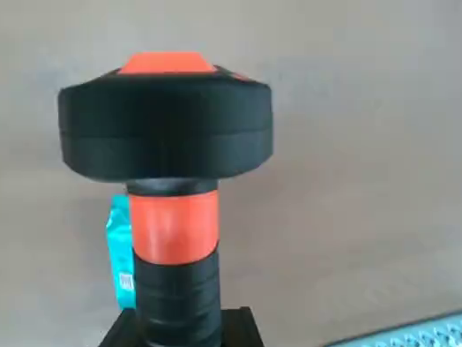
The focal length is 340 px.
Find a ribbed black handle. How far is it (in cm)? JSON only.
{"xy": [177, 297], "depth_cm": 9.9}
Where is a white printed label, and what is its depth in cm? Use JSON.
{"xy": [124, 279], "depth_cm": 31.8}
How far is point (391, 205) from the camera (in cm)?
38.0
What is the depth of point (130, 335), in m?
0.118
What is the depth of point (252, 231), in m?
0.366
